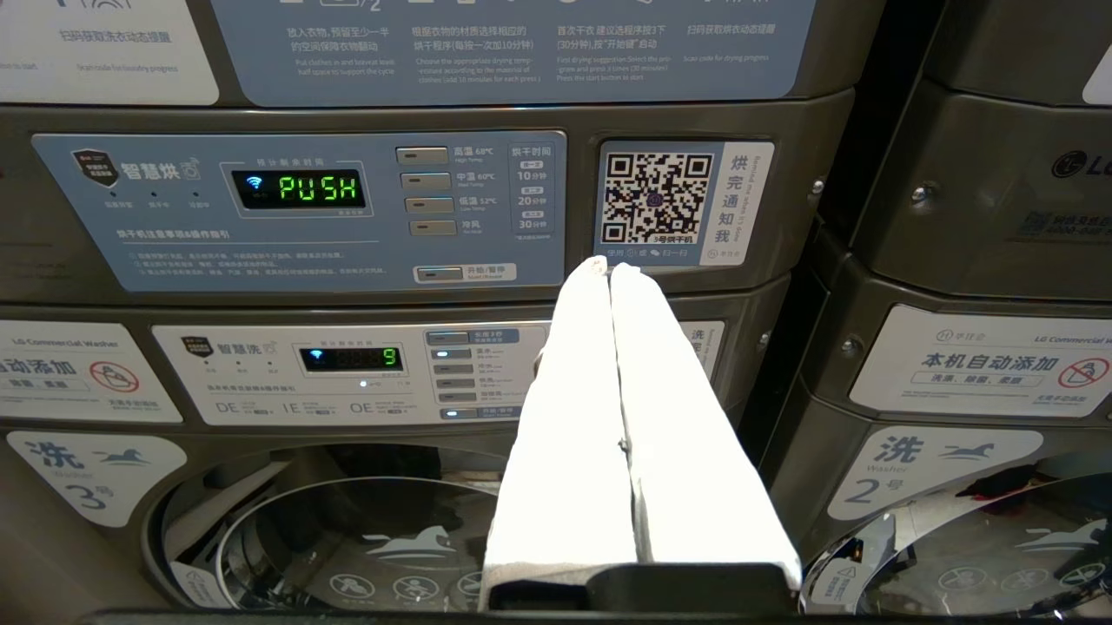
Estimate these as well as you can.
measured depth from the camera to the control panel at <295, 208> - 12.9 in
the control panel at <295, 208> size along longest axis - 11.4 in
